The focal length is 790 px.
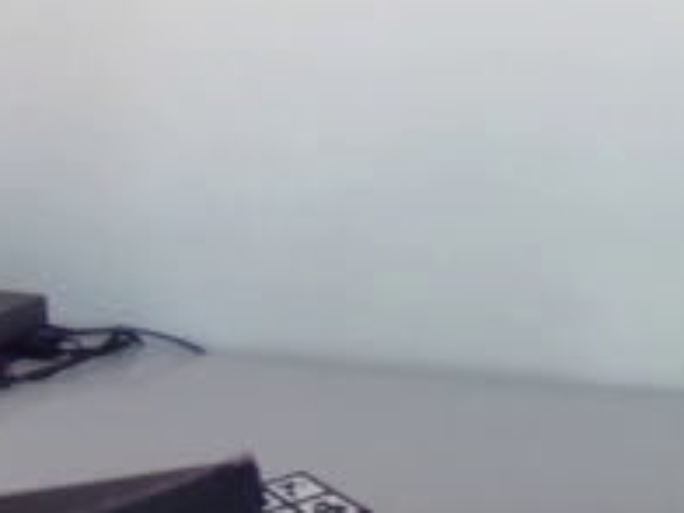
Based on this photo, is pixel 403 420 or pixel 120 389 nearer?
pixel 403 420

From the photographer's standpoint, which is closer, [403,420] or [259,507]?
[259,507]

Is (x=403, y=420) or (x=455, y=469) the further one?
(x=403, y=420)

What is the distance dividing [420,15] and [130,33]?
12.90 inches

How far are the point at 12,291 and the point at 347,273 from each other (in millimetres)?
440

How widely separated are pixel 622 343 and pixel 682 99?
0.258 metres

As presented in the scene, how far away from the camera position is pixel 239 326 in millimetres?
869

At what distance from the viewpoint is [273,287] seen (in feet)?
2.794

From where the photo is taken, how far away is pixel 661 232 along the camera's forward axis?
0.743 m

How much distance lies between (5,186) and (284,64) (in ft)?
1.280

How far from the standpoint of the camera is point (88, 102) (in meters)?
0.874

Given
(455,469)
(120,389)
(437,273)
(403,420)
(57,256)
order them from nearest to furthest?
(455,469), (403,420), (120,389), (437,273), (57,256)

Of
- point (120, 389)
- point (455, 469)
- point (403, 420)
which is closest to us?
point (455, 469)

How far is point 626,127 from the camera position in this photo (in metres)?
0.736

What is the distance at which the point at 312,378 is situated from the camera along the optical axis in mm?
778

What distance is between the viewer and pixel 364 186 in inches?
31.88

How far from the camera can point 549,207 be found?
767mm

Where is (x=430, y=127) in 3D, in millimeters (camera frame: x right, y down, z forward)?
(87, -130, 784)

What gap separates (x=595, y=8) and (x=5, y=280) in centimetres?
75.7

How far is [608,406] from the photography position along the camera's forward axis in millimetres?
704

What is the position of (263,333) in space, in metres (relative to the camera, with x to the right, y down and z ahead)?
(-0.087, 0.083, 0.863)

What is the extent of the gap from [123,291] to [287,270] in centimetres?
20.6

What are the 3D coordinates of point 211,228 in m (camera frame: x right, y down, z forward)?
(-0.144, -0.031, 0.859)
